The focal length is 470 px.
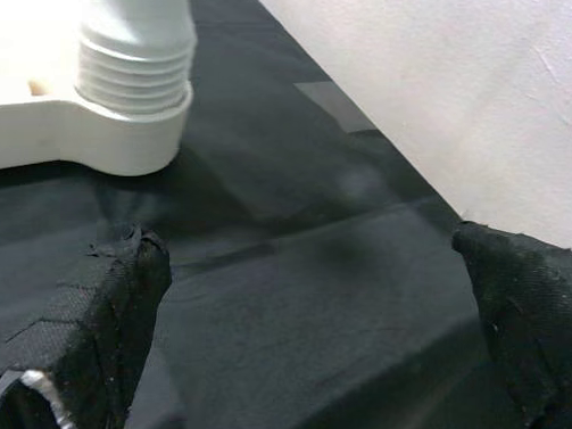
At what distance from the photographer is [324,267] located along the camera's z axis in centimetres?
24.6

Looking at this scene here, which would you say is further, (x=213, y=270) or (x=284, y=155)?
(x=284, y=155)

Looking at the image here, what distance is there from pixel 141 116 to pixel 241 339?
10.7 cm

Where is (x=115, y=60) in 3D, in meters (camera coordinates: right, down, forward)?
(-0.070, -0.063, 0.188)

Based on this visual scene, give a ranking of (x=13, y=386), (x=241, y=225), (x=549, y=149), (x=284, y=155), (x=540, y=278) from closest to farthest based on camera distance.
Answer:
(x=13, y=386), (x=540, y=278), (x=241, y=225), (x=284, y=155), (x=549, y=149)

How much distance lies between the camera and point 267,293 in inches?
8.73

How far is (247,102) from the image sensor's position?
324 millimetres

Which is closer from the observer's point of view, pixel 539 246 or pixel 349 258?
pixel 539 246

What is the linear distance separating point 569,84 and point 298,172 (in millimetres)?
232

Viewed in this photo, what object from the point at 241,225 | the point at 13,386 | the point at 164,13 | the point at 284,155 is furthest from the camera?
the point at 284,155

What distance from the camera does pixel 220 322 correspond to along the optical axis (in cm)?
20.2

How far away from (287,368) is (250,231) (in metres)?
0.075

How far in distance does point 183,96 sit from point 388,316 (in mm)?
151

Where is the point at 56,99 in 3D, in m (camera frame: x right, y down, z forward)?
(-0.094, -0.047, 0.186)

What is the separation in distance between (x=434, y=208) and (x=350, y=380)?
155 millimetres

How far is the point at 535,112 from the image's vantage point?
0.377 meters

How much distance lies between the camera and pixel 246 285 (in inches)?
8.67

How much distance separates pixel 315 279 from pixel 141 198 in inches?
3.83

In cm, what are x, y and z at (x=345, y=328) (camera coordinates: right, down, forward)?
(2.9, 5.5, 22.4)

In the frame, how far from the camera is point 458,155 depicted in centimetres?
43.7

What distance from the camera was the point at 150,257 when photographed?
91mm

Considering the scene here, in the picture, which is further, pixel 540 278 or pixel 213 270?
pixel 213 270

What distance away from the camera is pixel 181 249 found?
0.722 ft
